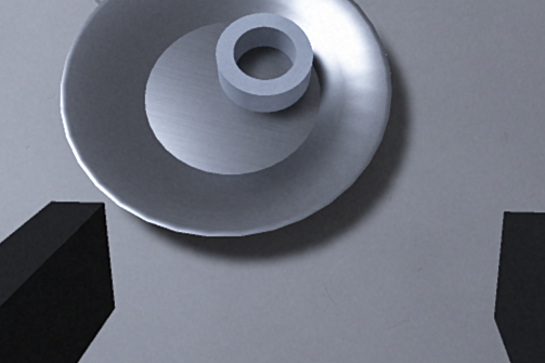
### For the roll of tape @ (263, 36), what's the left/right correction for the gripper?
Left: 4.0 centimetres

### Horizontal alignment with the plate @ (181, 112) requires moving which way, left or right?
Left

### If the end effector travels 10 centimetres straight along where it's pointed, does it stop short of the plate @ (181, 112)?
Yes

